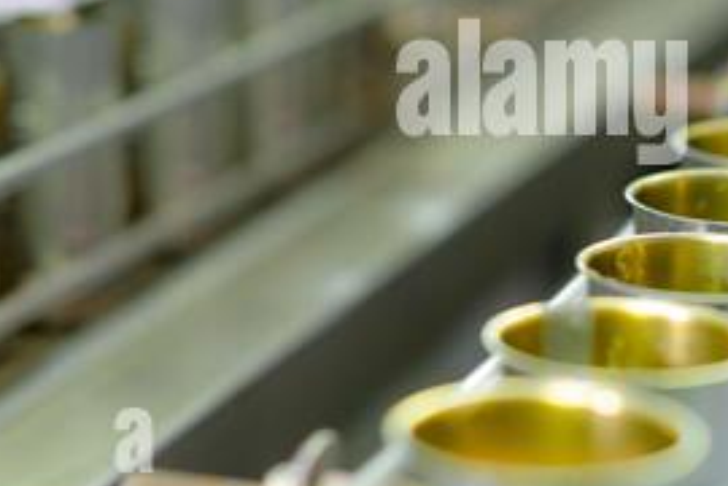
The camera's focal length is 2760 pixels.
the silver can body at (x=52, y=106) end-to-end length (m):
0.092
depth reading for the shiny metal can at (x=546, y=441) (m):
0.705
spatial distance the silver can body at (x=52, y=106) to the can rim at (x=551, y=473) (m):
0.453
